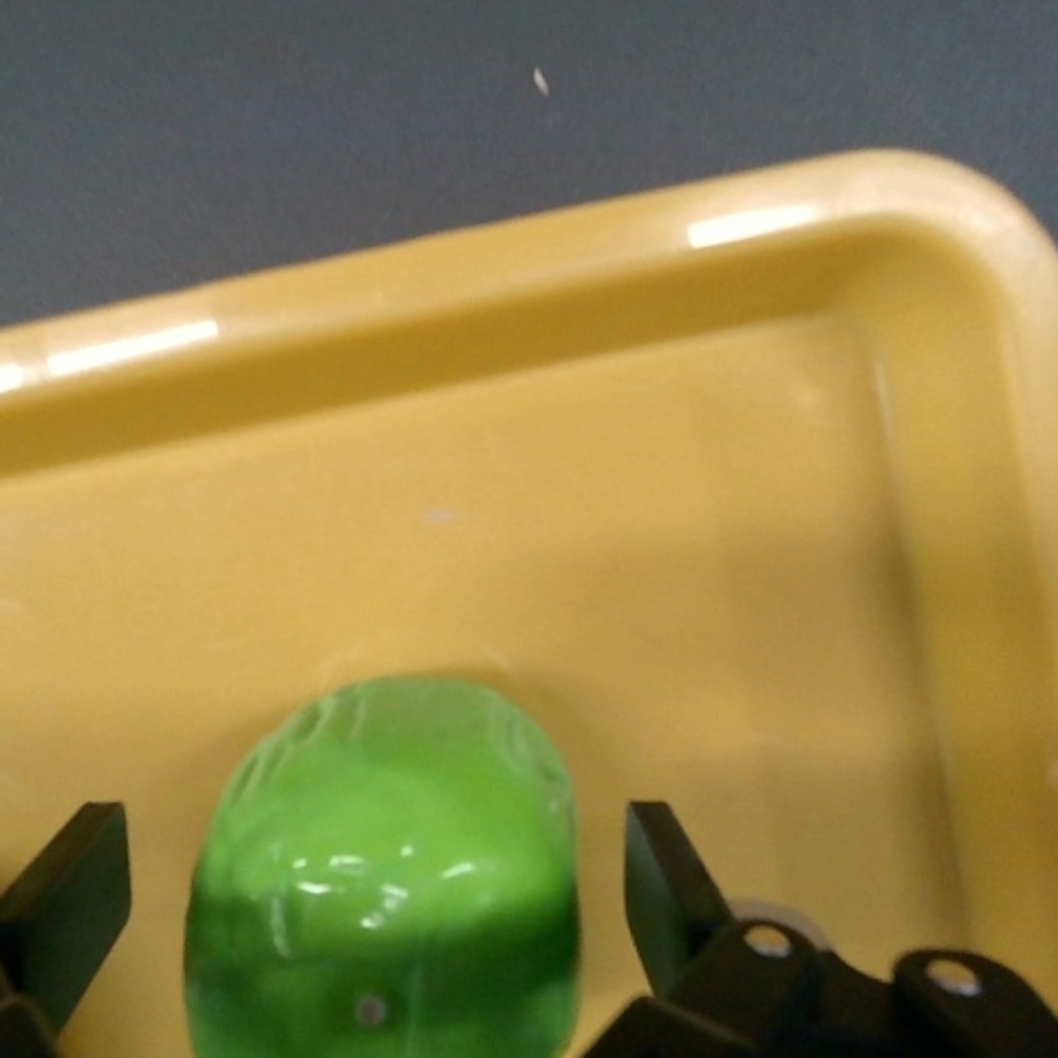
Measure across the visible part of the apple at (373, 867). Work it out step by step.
True size ~ 6.0 cm
Endpoints: (197, 867), (576, 867)
Size in the image = 576 - 197 = 379 px
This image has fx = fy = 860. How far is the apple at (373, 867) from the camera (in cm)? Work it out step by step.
Distance from the camera = focal length * true size / size in the image = 860 * 6.0 / 379 = 13.6 cm
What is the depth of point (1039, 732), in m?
0.163
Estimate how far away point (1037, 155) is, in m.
0.179
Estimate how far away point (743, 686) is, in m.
0.183
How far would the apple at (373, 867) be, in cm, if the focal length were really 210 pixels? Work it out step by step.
Distance from the camera = focal length * true size / size in the image = 210 * 6.0 / 379 = 3.3 cm
